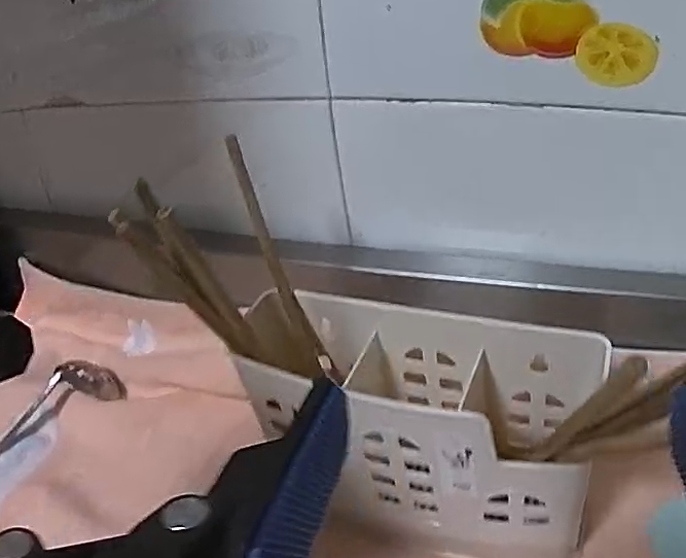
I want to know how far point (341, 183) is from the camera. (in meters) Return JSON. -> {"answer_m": 0.428}
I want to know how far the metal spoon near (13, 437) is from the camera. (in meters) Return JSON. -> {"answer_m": 0.480}
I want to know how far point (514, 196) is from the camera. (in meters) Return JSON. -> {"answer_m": 0.381}
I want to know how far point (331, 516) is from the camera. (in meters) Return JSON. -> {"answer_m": 0.394}
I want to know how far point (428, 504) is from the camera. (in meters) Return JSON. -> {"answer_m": 0.335}
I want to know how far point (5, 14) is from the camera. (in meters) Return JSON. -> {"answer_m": 0.470}
